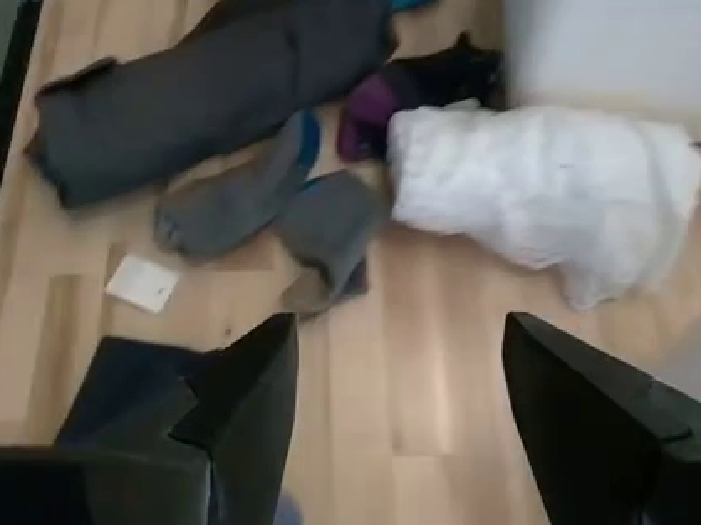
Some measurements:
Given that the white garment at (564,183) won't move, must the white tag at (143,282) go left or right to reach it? Right.
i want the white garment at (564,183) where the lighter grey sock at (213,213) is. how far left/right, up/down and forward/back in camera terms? Left 26.2 cm, down 2.0 cm and forward 4.0 cm.
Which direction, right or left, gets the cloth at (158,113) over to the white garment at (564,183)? Right.
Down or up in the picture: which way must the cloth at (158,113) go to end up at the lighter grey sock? Down.
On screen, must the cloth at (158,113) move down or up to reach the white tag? Down.
